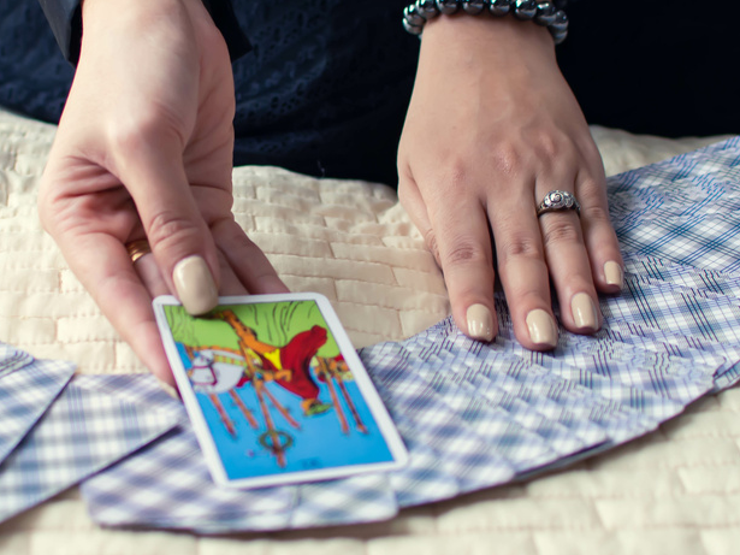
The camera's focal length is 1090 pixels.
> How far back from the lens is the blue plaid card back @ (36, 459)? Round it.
38 cm
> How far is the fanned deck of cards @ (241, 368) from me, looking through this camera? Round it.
42 cm
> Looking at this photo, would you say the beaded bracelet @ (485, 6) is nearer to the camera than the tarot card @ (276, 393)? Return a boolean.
false
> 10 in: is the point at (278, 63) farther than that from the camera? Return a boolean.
true
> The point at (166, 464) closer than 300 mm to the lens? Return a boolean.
false
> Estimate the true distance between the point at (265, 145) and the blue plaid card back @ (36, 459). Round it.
26 cm
